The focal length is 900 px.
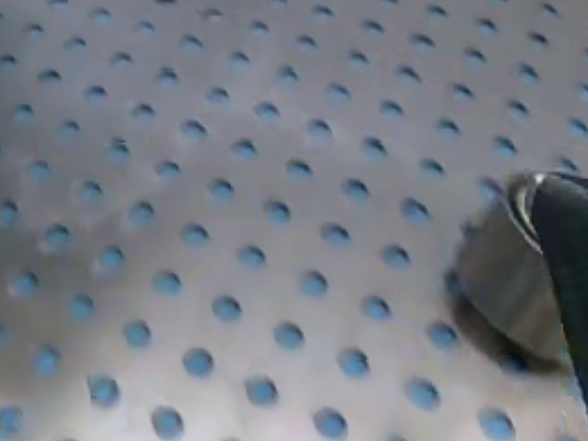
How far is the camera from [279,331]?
212 mm

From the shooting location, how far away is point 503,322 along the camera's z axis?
0.21 meters

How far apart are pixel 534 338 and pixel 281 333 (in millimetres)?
54

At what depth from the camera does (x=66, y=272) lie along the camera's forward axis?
0.696ft

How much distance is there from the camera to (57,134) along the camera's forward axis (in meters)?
0.24

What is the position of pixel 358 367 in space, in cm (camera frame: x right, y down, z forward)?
(1.3, 3.2, 21.1)

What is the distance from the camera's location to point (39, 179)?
227 millimetres

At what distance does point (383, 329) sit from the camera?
0.22 metres

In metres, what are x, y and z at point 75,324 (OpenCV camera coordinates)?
(-0.050, 0.024, 0.205)

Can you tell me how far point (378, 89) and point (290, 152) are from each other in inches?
1.40

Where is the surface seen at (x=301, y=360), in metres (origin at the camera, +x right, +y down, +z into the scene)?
(0.001, 0.031, 0.208)

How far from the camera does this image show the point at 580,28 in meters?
0.28

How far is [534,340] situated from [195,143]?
9.4 cm

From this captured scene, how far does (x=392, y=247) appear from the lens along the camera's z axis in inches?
9.04

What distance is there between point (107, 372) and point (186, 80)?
91 millimetres

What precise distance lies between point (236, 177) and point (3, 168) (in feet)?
0.20

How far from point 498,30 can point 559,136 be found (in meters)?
0.04

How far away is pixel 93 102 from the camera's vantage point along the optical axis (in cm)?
24.5
